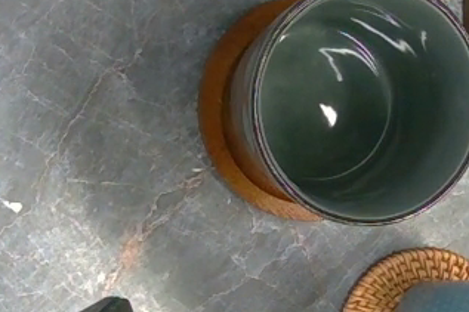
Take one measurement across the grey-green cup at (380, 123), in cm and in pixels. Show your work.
Physical span ≈ 9.0 cm
Edge pixels: (284, 12), (442, 196)
Apparent span = √((442 - 284)² + (196 - 12)²) = 243 px
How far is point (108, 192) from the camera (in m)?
0.30
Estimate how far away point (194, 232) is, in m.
0.32
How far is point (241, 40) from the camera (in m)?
0.30
